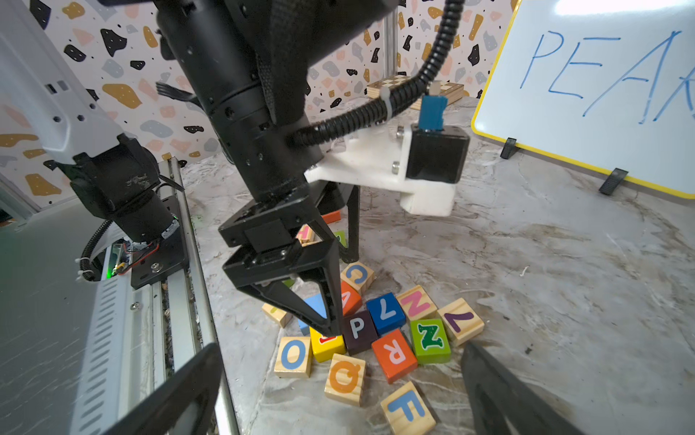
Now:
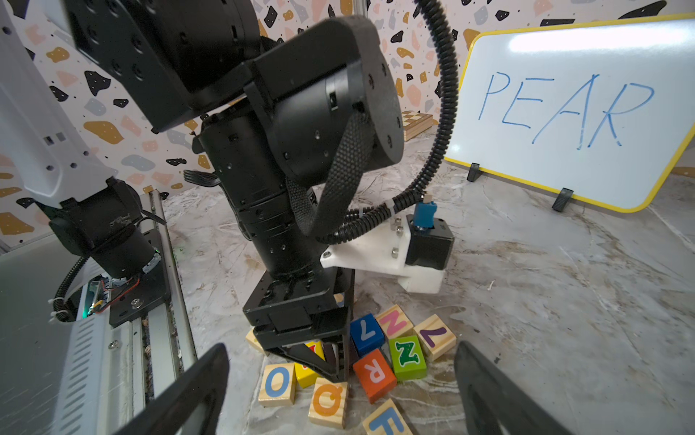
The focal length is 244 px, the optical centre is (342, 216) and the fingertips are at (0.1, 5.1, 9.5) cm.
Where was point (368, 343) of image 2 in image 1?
[388, 323]
